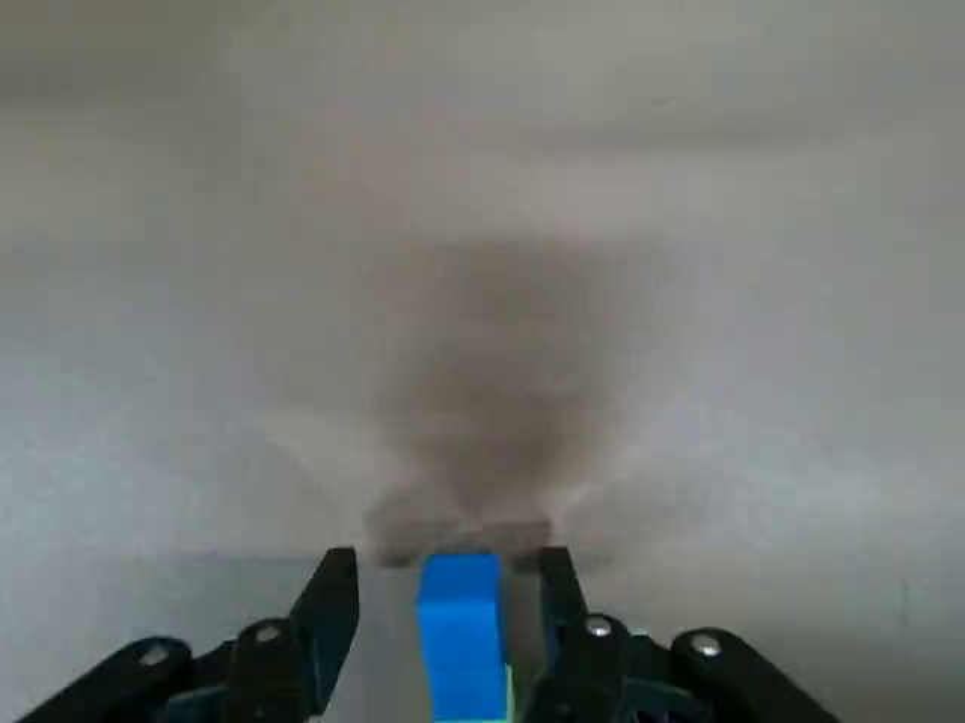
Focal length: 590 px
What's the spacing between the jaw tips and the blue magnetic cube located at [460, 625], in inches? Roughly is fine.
1
